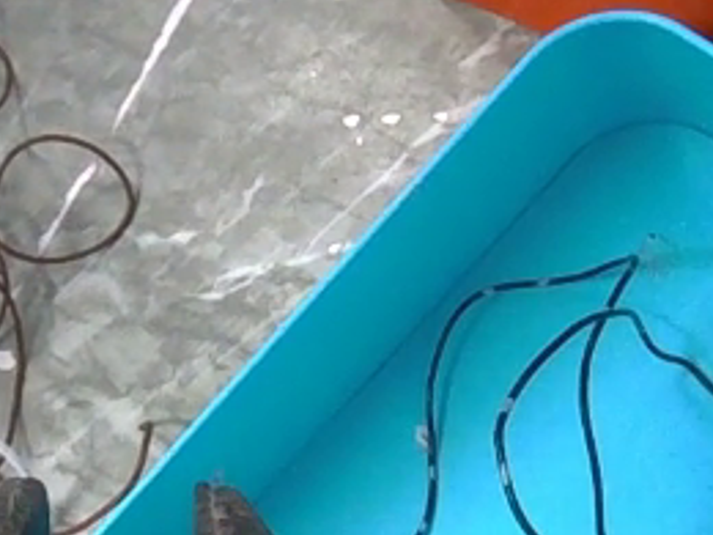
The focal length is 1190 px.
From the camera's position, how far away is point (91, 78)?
35.9 centimetres

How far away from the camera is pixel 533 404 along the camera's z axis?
0.923 feet

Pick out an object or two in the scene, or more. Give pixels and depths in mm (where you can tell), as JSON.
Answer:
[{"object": "blue tray", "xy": [267, 393], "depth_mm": 258}, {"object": "thin black cable", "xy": [593, 443]}]

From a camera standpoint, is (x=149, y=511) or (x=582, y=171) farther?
(x=582, y=171)

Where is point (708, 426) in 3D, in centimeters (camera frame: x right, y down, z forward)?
(7.4, 3.5, 26.7)

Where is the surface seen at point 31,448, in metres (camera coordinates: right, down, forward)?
(-0.092, 0.051, 0.326)

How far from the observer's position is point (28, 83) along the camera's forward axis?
0.368 metres

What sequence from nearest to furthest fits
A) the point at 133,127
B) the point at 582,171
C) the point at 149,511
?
the point at 149,511, the point at 582,171, the point at 133,127

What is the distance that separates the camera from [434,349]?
292mm

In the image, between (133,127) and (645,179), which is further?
(133,127)

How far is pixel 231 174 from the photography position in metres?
0.332

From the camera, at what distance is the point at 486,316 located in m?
0.291

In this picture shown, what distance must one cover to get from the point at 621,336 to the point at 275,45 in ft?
0.419

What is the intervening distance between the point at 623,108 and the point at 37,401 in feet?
0.569

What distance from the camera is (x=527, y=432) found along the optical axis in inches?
11.00

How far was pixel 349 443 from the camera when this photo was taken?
11.49 inches

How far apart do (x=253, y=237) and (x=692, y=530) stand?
13.3 centimetres
